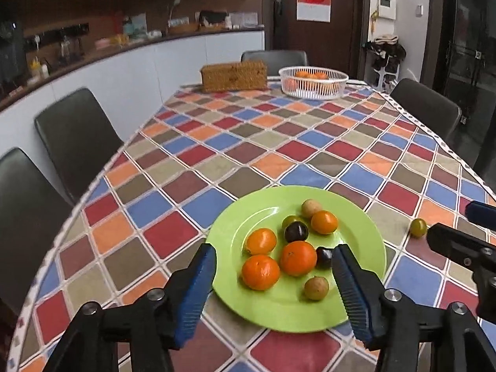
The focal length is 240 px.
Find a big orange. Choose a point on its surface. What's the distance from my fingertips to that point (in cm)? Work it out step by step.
Where the fingertips would meet: at (273, 250), depth ≈ 13.1 cm
Big orange: at (260, 272), depth ≈ 23.4 cm
Forward = object depth - fingertip depth = 23.4 - 13.1 = 10.3 cm
Right of the fingertips ≈ -1.4 cm
Down from the fingertips ≈ 5.1 cm
Distance = √(forward² + right² + down²) = √(10.3² + (-1.4)² + 5.1²) = 11.6 cm
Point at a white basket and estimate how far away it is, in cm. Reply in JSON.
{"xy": [325, 89], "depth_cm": 79.9}
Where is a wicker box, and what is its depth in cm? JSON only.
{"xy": [249, 75], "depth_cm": 84.3}
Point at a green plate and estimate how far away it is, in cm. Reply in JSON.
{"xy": [281, 309], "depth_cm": 22.3}
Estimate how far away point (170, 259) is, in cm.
28.2
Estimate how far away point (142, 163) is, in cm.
46.7
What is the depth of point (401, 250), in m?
0.29
